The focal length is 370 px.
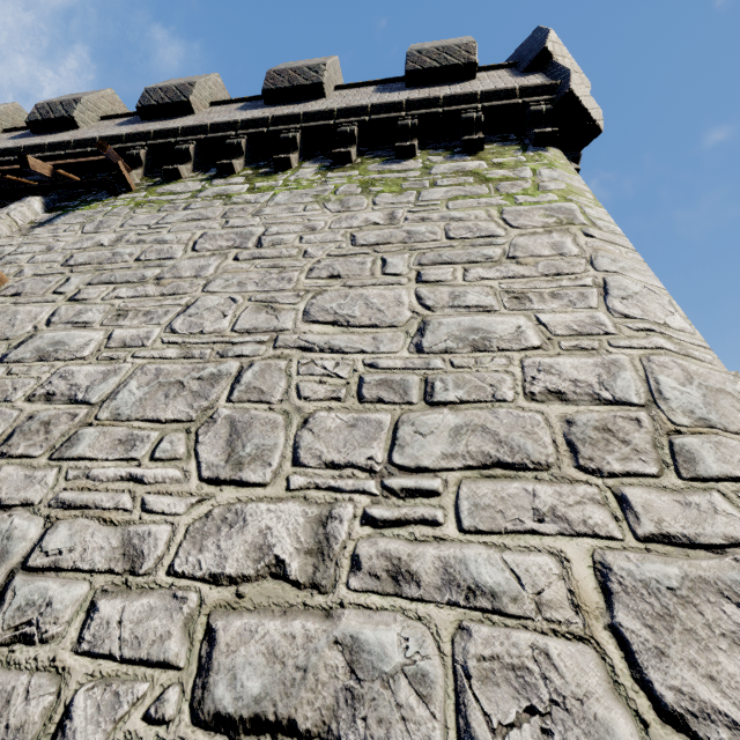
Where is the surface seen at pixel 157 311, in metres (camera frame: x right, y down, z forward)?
(-1.94, -0.53, 3.38)

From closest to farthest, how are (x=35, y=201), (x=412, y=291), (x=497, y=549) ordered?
(x=497, y=549)
(x=412, y=291)
(x=35, y=201)

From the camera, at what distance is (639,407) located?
6.73 feet

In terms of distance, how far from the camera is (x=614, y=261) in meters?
3.11

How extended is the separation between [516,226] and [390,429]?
275cm

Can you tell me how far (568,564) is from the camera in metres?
1.55

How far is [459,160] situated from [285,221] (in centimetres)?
277

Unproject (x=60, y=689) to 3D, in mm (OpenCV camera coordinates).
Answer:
(-1216, 1256, 1454)

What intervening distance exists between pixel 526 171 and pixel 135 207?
18.4 ft

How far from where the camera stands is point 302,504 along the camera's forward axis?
188cm

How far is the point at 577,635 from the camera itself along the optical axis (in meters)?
1.38

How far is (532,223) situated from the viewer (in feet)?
12.2

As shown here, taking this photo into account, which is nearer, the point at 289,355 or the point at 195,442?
the point at 195,442

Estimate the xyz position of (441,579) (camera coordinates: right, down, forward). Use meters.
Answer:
(0.30, 0.89, 1.57)

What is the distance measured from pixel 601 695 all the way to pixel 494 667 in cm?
35

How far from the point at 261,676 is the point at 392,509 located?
819 mm

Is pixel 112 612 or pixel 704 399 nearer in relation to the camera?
pixel 112 612

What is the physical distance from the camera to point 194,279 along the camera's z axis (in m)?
3.74

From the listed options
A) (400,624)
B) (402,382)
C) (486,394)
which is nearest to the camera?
(400,624)

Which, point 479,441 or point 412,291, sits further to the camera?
point 412,291

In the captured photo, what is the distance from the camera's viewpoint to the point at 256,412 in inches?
93.1

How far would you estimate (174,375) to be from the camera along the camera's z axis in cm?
272

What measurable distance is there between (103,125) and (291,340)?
971 cm
